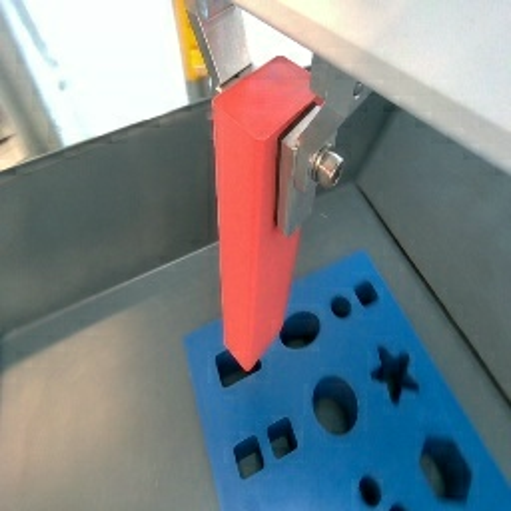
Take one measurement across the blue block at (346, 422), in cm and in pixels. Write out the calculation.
Physical size ≈ 22.7 cm
Edge pixels: (216, 488), (441, 375)
Size in pixels = √((441 - 216)² + (488 - 375)²) = 252 px
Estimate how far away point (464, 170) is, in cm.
37.8
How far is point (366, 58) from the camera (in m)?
0.074
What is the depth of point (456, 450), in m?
0.274
